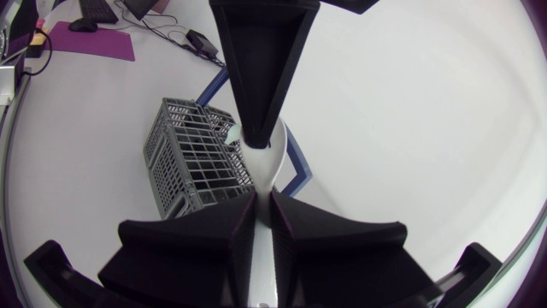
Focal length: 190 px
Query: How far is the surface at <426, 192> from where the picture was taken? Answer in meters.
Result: 0.529m
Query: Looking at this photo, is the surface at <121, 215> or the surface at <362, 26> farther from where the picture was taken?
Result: the surface at <362, 26>
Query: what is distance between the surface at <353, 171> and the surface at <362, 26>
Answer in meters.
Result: 0.605m
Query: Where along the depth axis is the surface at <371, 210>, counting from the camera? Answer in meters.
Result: 0.651m
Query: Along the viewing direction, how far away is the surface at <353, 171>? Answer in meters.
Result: 0.695m
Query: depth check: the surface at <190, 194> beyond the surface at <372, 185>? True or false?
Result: false
